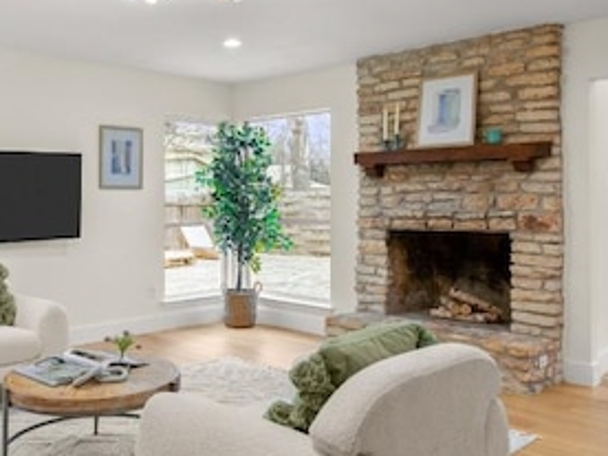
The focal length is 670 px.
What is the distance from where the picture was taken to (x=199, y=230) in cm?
669

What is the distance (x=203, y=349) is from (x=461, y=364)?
372 centimetres

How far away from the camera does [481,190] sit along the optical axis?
5149 mm

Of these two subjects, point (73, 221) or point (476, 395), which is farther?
point (73, 221)

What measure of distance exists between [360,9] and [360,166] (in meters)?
1.75

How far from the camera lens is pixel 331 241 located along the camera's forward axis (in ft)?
20.3

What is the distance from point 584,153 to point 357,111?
1.80 metres

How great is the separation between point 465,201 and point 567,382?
139 cm

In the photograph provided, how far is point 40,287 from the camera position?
5.17 metres

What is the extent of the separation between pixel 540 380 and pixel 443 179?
5.07 ft

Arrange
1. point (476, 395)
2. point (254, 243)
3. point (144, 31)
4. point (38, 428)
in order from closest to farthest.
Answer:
point (476, 395)
point (38, 428)
point (144, 31)
point (254, 243)

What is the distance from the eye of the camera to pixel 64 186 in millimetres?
5236

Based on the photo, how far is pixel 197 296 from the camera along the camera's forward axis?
21.7 ft

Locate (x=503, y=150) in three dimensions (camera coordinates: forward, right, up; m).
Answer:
(4.84, 1.32, 0.54)

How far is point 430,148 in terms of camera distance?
5191mm

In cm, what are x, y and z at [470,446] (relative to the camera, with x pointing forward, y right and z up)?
(217, 48, -66)

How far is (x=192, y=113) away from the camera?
6.36 meters

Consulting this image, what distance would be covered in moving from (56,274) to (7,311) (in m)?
1.31

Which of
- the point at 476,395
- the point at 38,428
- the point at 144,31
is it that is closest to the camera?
the point at 476,395

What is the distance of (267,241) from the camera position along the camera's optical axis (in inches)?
250

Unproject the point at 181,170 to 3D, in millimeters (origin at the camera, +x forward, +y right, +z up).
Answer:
(6478, -1230, 570)

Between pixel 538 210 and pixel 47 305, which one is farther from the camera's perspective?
pixel 538 210

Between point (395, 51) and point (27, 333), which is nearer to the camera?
point (27, 333)
